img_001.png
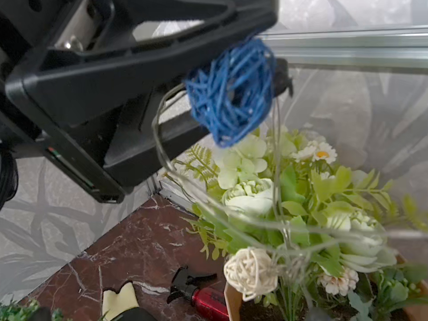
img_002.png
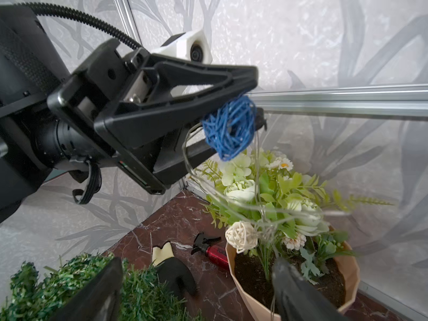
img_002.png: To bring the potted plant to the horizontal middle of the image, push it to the left.
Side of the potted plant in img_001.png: right.
